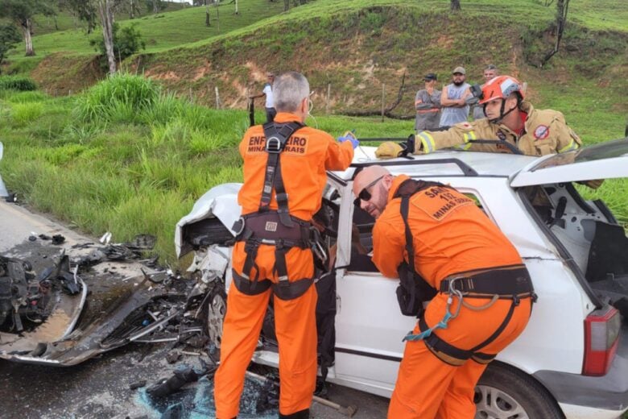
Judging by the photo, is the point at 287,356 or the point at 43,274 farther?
the point at 43,274

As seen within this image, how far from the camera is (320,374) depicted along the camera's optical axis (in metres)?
3.03

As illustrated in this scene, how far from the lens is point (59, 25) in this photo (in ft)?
237

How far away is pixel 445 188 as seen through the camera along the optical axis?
2.37 meters

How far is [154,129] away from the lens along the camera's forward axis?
10.8 meters

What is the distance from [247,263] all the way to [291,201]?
40 cm

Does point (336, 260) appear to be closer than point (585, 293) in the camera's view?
No

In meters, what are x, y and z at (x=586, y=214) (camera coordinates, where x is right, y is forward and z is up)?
(1.71, 3.10, -0.03)

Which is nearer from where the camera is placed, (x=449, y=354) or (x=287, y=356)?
(x=449, y=354)

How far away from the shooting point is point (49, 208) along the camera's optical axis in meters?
7.68

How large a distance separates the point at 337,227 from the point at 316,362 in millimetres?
785

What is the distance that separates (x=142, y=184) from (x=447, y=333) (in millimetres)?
6515

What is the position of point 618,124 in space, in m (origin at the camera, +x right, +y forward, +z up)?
(9.65, 15.60, 2.69)

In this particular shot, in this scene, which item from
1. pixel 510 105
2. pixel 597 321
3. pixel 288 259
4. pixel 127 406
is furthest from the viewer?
pixel 510 105

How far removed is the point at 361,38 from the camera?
29.0 meters

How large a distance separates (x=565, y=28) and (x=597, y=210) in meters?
25.8

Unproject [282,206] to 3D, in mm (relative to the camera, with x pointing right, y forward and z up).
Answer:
(-167, 2588, 15)

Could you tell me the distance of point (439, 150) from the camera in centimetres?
335

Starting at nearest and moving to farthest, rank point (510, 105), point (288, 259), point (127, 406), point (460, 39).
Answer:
point (288, 259) < point (127, 406) < point (510, 105) < point (460, 39)

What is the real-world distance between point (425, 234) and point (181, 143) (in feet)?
28.2

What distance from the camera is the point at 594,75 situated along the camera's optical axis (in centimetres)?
2173

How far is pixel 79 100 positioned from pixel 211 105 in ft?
54.9

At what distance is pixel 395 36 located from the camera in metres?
27.8
